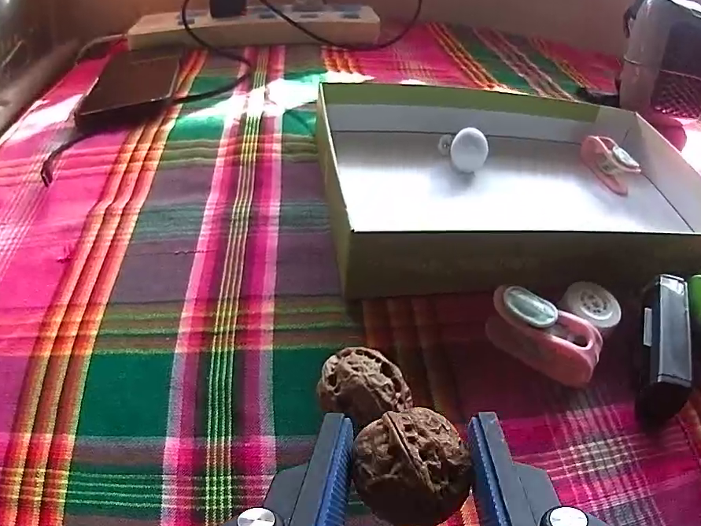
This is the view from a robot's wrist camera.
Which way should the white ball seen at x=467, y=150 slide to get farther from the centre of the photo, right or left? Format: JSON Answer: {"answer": "right"}
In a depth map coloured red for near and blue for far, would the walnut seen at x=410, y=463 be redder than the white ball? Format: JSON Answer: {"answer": "yes"}
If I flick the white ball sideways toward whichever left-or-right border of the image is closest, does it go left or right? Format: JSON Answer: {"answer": "right"}
